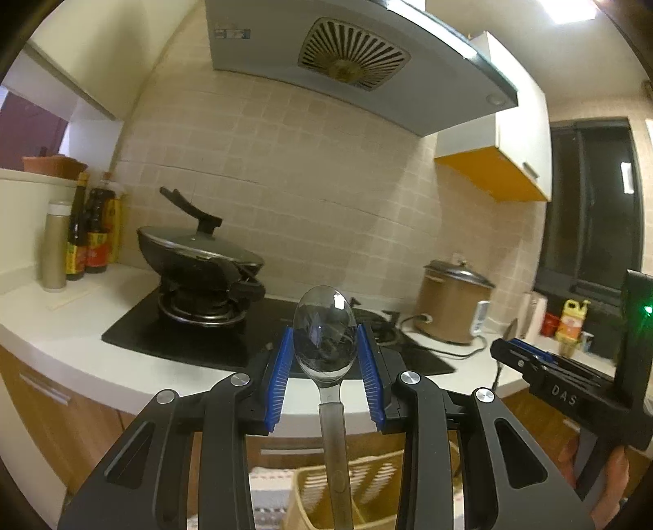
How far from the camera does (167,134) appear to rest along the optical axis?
644 mm

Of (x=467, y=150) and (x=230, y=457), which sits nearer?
(x=230, y=457)

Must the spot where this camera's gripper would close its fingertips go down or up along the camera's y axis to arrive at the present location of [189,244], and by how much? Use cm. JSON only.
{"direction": "up", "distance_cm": 8.0}

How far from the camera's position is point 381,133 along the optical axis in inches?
34.27

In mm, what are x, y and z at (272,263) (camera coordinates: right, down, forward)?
(-184, -25, 849)

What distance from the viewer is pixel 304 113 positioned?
0.772 meters

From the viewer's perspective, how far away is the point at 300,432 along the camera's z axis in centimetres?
30.0

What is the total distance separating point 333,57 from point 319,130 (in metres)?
0.289

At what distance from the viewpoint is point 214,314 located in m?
0.494

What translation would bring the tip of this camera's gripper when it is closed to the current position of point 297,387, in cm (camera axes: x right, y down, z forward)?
(-4.4, 14.5, 22.5)

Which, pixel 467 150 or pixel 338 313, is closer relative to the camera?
pixel 338 313

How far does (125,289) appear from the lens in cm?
48.6

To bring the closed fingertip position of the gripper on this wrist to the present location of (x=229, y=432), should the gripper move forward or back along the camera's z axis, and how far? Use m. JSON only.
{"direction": "back", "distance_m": 0.073}

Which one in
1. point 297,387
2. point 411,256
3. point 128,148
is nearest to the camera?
point 297,387

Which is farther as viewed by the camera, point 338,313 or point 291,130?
point 291,130

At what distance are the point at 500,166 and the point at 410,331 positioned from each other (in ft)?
2.436

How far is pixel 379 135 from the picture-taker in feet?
2.850

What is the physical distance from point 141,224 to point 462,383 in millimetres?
1047

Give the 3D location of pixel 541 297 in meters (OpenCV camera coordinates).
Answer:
(0.956, 0.118, 0.804)

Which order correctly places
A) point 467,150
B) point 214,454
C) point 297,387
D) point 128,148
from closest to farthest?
point 214,454
point 297,387
point 128,148
point 467,150

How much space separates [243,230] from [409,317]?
68.7cm

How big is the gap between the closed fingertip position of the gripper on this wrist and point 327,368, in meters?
0.023

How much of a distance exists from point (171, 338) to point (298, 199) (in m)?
0.617

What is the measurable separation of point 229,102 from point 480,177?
109.6 centimetres

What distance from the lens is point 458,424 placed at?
6.2cm

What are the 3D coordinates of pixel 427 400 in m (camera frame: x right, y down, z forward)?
(0.031, 0.040, 0.064)

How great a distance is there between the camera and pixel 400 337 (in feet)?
2.213
